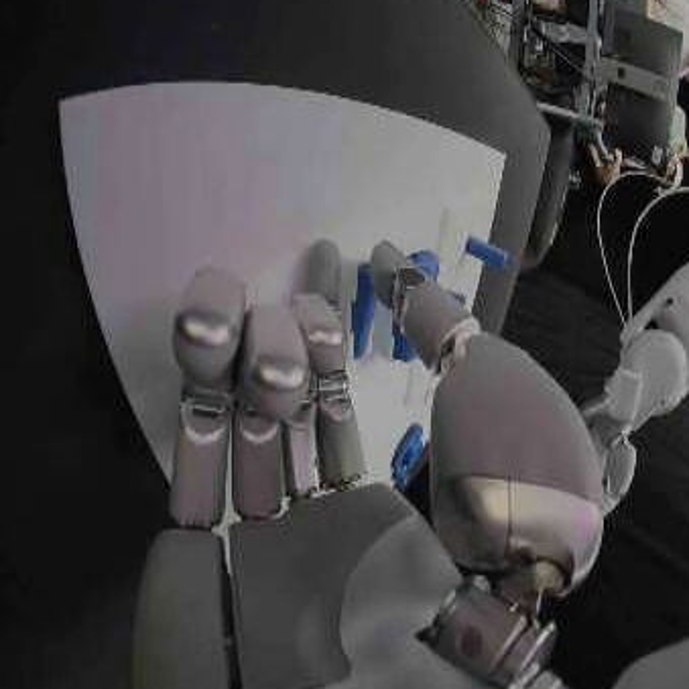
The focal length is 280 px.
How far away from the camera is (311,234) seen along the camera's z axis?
12.6 cm

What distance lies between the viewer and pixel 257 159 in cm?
9.3

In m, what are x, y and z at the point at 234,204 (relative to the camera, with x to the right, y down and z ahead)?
(-0.043, -0.043, 0.095)

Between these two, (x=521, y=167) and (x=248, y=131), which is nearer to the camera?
(x=248, y=131)

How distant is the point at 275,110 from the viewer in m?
0.090

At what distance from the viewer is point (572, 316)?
5.919ft

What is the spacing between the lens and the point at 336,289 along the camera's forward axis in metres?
0.152

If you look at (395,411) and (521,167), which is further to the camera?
(521,167)

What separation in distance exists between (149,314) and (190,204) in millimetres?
35

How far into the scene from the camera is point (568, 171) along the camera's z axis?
944 mm

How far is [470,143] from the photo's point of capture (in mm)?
200

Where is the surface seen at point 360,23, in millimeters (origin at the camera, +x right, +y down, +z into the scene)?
(5, -124, 94)

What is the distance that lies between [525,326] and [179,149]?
2131 mm

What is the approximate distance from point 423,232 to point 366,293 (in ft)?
0.256

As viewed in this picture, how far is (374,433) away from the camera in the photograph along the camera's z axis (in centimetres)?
26.9

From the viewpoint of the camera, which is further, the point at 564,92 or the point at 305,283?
the point at 564,92

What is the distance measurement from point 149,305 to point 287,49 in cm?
9.5

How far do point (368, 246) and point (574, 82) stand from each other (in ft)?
4.891

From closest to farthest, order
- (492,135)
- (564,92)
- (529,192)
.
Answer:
(492,135) → (529,192) → (564,92)

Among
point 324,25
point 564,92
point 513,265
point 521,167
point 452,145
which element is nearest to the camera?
point 324,25

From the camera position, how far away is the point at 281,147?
3.87 inches

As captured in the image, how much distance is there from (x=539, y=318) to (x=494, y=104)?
2.084 metres

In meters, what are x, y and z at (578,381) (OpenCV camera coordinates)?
(1.500, 0.211, 1.343)
